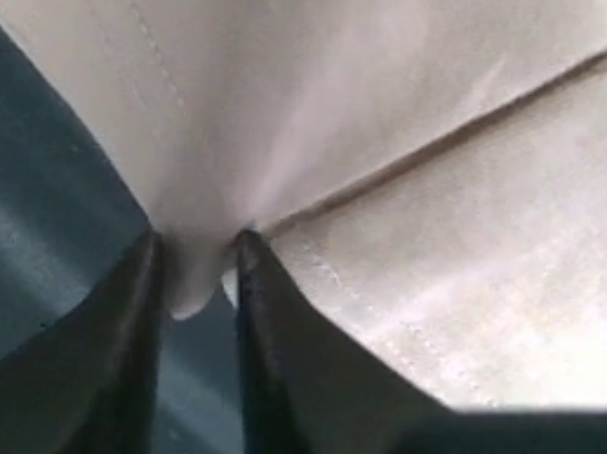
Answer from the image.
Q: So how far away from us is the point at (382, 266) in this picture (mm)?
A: About 161 millimeters.
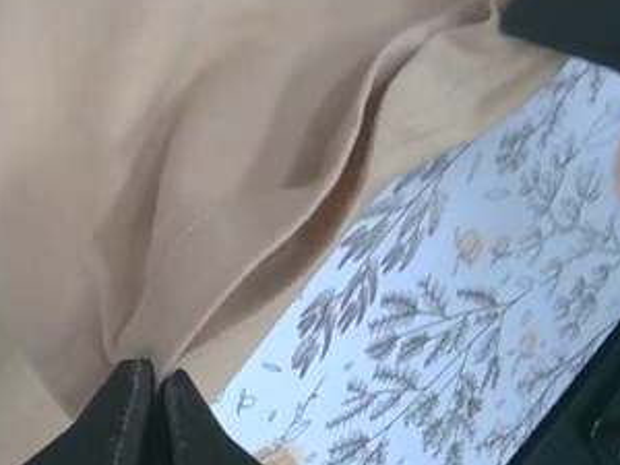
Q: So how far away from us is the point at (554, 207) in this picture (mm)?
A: About 359 millimeters.
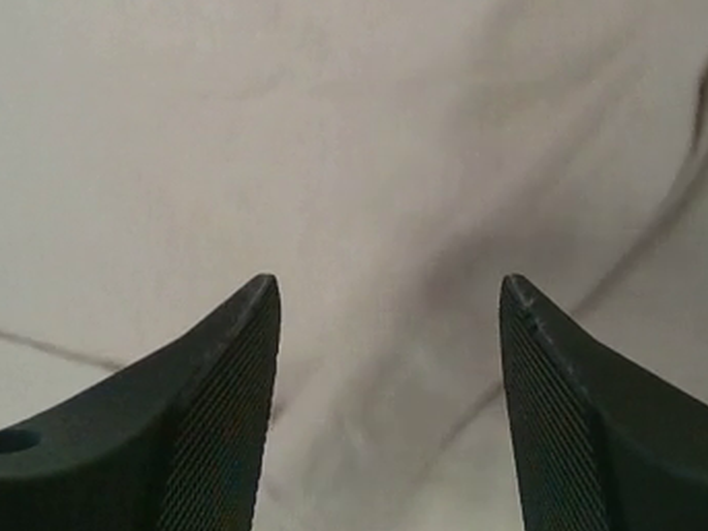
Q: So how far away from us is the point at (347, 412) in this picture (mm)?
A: About 238 millimeters.
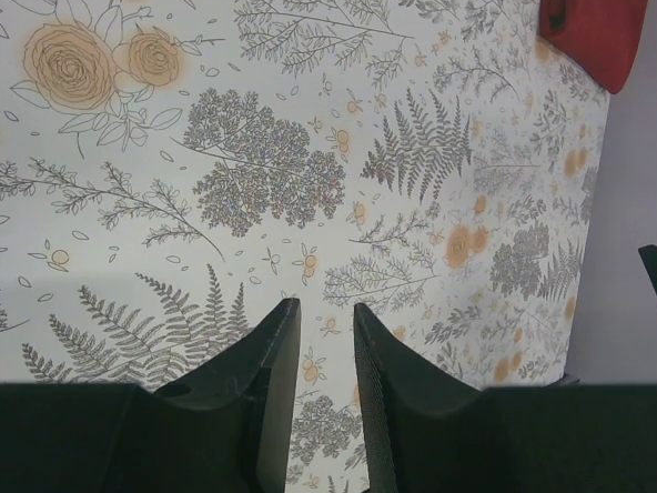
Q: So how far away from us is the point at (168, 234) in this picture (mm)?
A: About 252 millimeters.
